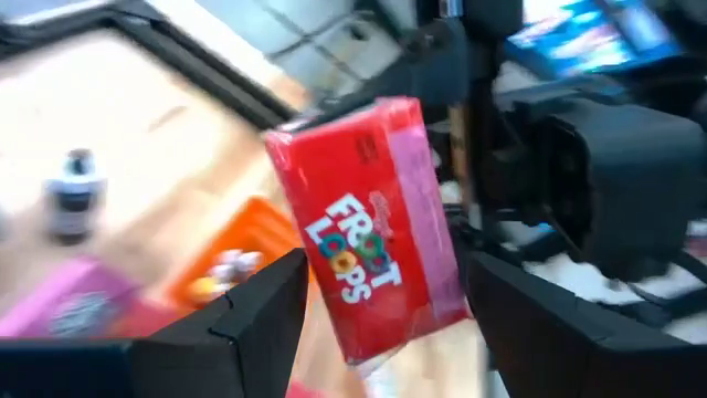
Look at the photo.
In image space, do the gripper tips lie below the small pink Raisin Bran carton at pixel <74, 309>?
No.
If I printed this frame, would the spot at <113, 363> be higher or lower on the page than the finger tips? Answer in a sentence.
The spot at <113, 363> is lower in the frame.
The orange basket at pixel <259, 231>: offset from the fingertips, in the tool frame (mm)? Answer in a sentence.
In the gripper frame, the offset from the fingertips to the orange basket at pixel <259, 231> is 123 millimeters left, 116 millimeters down and 278 millimeters forward.
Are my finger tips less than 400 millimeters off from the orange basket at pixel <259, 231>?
Yes.
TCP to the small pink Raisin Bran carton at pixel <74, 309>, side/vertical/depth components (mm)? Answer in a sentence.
It needs 168 millimeters left, 68 millimeters down and 68 millimeters forward.
